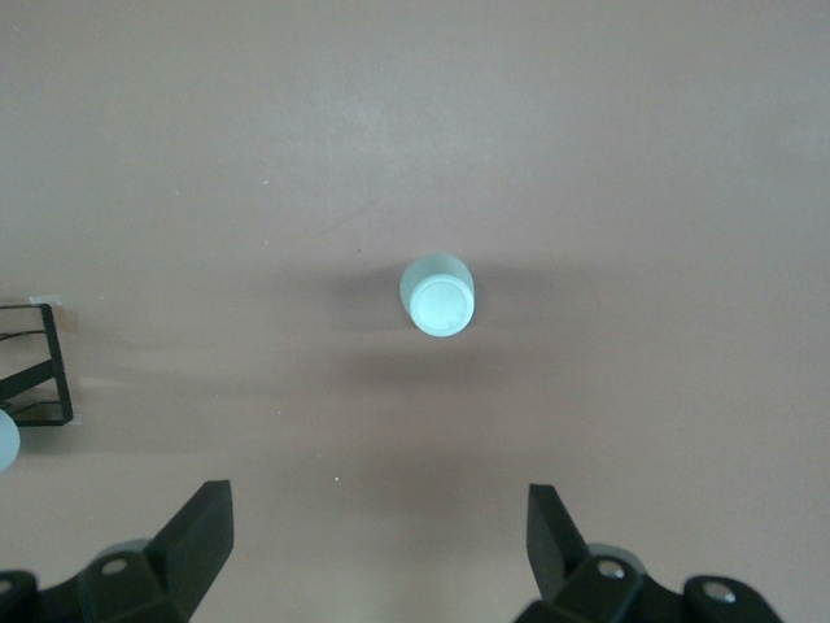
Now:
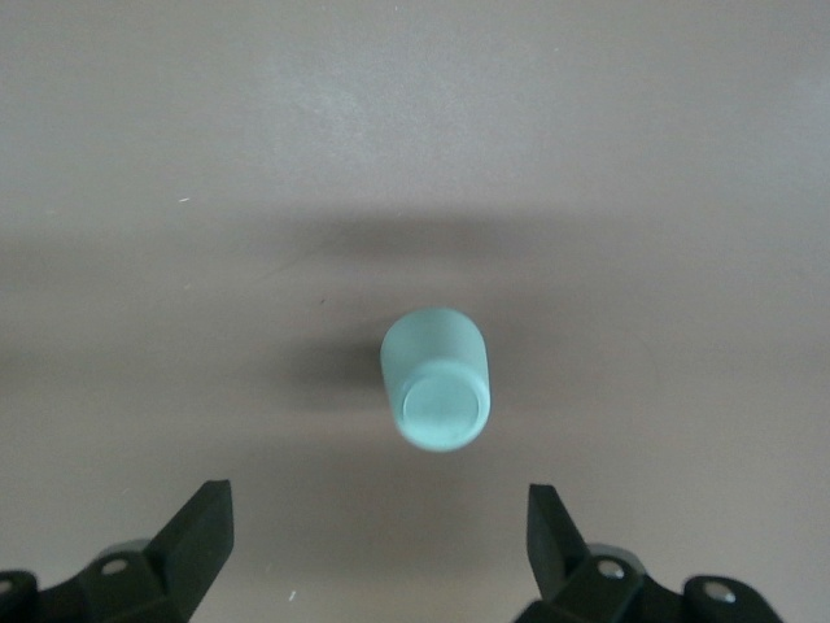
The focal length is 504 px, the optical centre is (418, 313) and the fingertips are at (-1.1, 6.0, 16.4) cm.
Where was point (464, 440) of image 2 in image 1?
[456, 328]
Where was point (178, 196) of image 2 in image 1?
[259, 180]
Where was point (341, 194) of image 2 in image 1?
[372, 176]
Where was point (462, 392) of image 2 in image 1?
[454, 293]
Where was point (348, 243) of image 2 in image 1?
[377, 209]
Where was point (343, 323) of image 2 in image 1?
[374, 265]
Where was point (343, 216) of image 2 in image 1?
[373, 191]
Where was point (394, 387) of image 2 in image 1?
[408, 295]
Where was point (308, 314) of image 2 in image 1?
[349, 260]
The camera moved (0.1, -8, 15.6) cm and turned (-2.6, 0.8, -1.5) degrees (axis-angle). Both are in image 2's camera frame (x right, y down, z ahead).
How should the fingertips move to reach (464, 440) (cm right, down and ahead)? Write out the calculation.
In image 1: (456, 328)
Lens distortion: small
With the camera's turn undone = (456, 328) rotated by (2.6, -0.8, 1.5) degrees = (449, 306)
Shift in y = 306 - 440 = -134 px
Pixels from centre = 306 - 313 = -7 px
Depth = (focal length * move down - pixels from centre * move ahead) / shift = (504 * (-8) - (-7) * 15.6) / (-134) = (-4032 - (-109.2)) / (-134) = -3922.8 / (-134) = 29.3 cm
Right of the camera = (x - centre x) * depth / focal length = (464 - 418) * 29.3 / 504 = 2.7 cm
Down from the camera = (y - centre y) * depth / focal length = (440 - 313) * 29.3 / 504 = 7.4 cm
From the fingertips = (right, down, depth) - fingertips = (2.7, 7.4, 29.3) - (-1.1, 6.0, 16.4) = (3.8, 1.4, 12.9) cm
Is that point where the fingertips would close? no
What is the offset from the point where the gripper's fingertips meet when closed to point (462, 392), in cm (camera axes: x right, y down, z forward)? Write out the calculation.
In image 1: (454, 293)
Lens distortion: small
With the camera's turn undone = (454, 293) rotated by (2.6, -0.8, 1.5) degrees = (448, 271)
Shift in y = 271 - 392 = -121 px
Pixels from centre = 271 - 313 = -42 px
Depth = (focal length * move down - pixels from centre * move ahead) / shift = (504 * (-8) - (-42) * 15.6) / (-121) = (-4032 - (-655.2)) / (-121) = -3376.8 / (-121) = 27.9 cm
Right of the camera = (x - centre x) * depth / focal length = (462 - 418) * 27.9 / 504 = 2.4 cm
Down from the camera = (y - centre y) * depth / focal length = (392 - 313) * 27.9 / 504 = 4.4 cm
From the fingertips = (right, down, depth) - fingertips = (2.4, 4.4, 27.9) - (-1.1, 6.0, 16.4) = (3.5, -1.6, 11.5) cm
Is that point where the fingertips would close? no
